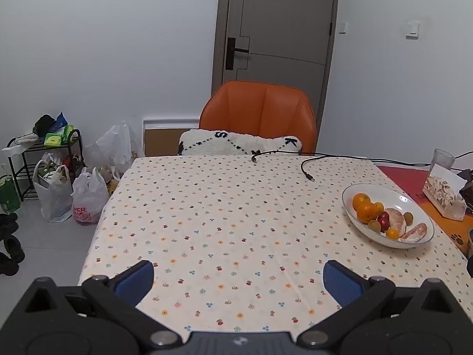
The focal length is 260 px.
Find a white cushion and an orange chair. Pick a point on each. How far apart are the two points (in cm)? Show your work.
White cushion: pixel (238, 142), depth ~ 98.3 cm
Orange chair: pixel (258, 115), depth ~ 106.5 cm
Gap in the image plane ~ 16.4 cm
Depth gap = 106.5 - 98.3 = 8.2 cm
Total distance = sqrt(gap in the image plane**2 + depth gap**2) = sqrt(16.4**2 + 8.2**2) = 18.3 cm
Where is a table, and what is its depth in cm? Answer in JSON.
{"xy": [228, 219], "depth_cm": 44.9}
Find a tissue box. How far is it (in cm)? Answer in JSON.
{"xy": [444, 195], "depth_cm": 51.9}
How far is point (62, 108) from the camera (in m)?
1.512
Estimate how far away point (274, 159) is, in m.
0.699
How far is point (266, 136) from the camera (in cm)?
107.3
